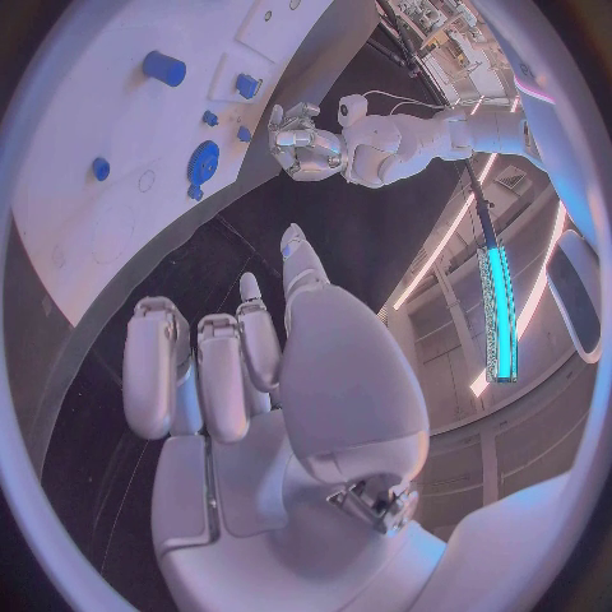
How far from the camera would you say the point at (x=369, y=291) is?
around 50 in
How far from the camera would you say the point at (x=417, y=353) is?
around 92 in
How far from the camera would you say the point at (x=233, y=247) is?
around 41 in
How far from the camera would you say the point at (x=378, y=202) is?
around 38 in
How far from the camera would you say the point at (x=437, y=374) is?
around 84 in
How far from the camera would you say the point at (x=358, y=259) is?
around 45 in
